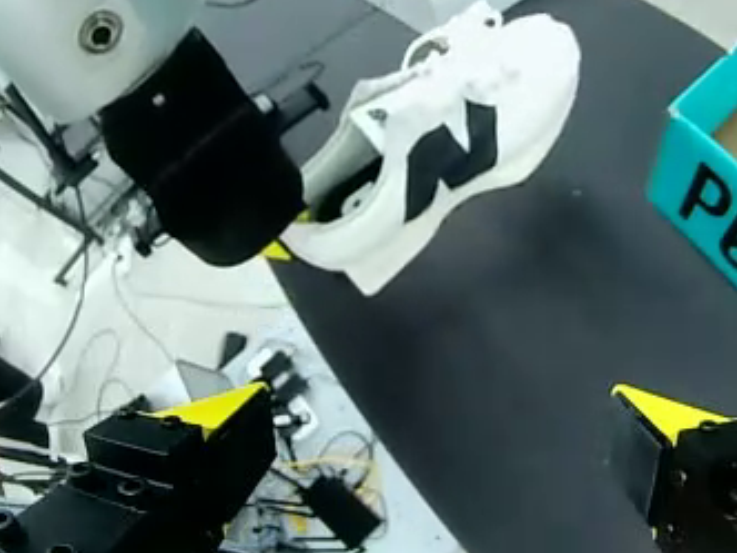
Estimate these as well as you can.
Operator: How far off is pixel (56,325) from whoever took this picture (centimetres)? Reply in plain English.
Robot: Relative to the camera, pixel (56,325) sits at a depth of 200.4 cm.
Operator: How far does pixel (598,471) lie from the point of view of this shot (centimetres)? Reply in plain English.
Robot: Pixel (598,471) appears at a camera distance of 40.0 cm.
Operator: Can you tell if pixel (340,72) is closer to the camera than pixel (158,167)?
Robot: No.
